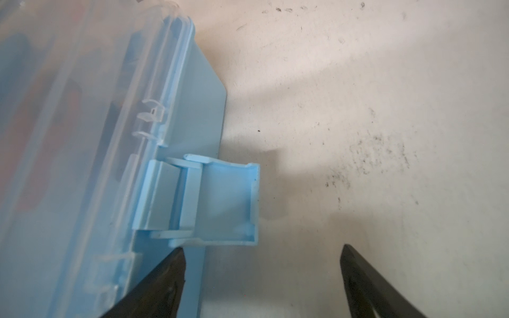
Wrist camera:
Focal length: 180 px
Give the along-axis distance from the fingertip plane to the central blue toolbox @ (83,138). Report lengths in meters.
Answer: 0.009m
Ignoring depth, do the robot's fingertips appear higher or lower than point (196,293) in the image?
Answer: Higher
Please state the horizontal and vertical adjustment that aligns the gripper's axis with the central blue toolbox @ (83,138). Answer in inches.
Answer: Left 3.0in / up 2.4in
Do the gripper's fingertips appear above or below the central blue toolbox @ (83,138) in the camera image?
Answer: Below
